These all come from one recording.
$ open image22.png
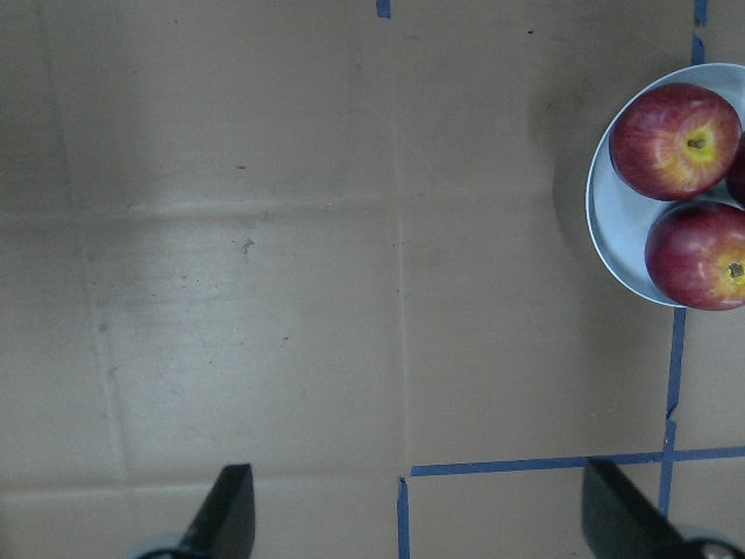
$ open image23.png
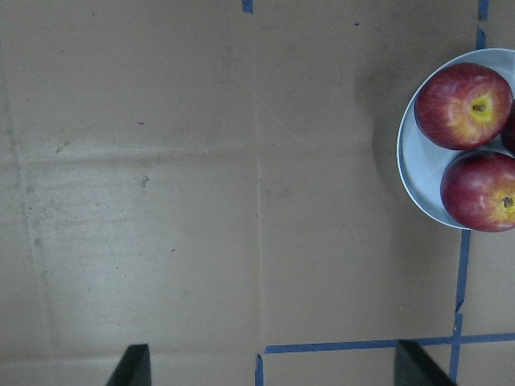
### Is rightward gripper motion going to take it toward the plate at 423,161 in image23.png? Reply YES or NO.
YES

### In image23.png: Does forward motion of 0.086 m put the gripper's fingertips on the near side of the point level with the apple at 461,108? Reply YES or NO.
YES

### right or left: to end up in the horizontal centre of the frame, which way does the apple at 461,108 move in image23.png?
left

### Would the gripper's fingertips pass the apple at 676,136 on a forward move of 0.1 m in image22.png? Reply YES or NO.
NO

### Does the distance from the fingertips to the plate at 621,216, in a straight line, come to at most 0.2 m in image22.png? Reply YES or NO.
NO

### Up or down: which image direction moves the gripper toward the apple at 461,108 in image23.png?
up

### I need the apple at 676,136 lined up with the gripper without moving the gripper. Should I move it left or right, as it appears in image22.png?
left

